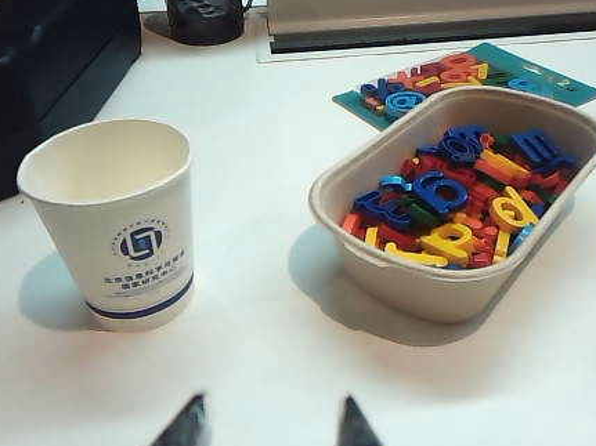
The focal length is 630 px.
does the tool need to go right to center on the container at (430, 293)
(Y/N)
Y
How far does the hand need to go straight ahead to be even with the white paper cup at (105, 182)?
Estimated 0.209 m.
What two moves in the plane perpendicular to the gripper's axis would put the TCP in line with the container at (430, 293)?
The sideways and vertical offset from the gripper's axis to the container at (430, 293) is 0.051 m right and 0.107 m down.
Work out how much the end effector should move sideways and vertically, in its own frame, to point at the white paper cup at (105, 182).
It's 0.108 m left and 0.080 m down in the gripper's frame.
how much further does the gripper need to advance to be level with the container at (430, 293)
0.157 m ahead.
